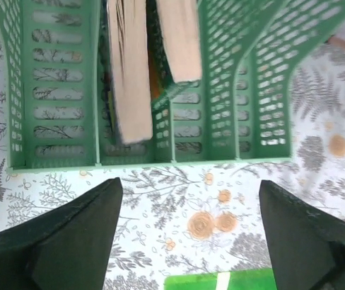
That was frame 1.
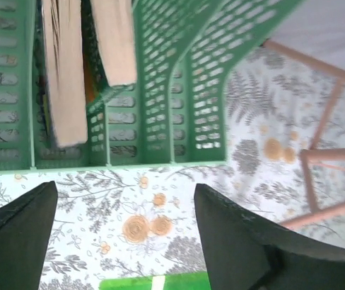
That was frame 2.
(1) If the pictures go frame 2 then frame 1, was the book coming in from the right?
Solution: no
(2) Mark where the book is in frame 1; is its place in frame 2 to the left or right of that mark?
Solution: left
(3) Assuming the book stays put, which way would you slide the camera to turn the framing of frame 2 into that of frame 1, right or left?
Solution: left
